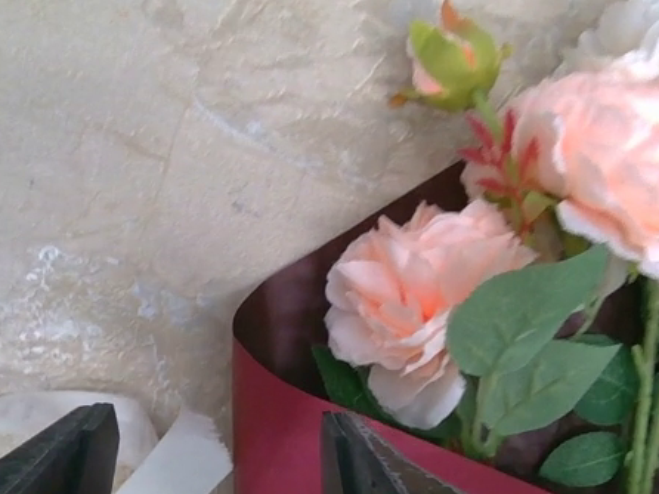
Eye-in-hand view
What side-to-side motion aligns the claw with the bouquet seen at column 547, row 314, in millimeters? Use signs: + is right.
+87
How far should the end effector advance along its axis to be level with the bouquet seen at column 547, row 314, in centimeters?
3.2
